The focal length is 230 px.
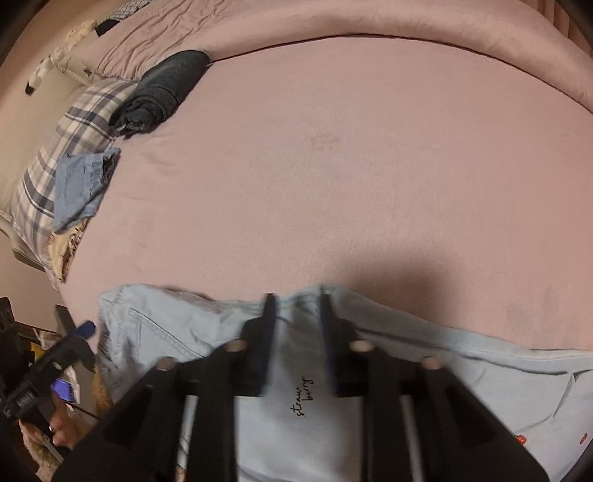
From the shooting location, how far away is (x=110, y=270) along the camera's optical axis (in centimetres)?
26.1

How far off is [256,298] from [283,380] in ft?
0.22

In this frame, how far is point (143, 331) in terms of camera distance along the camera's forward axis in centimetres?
17.3

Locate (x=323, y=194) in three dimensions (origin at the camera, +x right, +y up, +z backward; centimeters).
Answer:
(2.2, 3.9, -19.5)

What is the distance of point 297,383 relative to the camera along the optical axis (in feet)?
0.43

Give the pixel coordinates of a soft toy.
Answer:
(59, 58)

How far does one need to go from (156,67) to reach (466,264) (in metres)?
0.68

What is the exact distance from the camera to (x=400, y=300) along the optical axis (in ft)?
0.48

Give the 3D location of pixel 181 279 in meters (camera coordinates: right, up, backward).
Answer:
(-0.112, -0.037, -0.211)

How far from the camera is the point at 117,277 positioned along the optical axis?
0.25 metres

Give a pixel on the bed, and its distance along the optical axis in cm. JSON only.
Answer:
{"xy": [337, 165], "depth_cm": 20.2}

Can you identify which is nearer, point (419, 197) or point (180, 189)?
point (419, 197)

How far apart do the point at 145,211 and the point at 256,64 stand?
32.2 centimetres

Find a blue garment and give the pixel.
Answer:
(81, 183)

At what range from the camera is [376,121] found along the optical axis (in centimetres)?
20.9

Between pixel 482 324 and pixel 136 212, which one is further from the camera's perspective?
pixel 136 212

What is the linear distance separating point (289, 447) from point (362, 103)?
32.4 centimetres

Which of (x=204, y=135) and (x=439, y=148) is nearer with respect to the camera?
(x=439, y=148)

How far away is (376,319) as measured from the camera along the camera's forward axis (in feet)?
0.44

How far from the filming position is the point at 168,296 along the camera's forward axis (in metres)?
0.18

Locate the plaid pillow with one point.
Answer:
(86, 120)
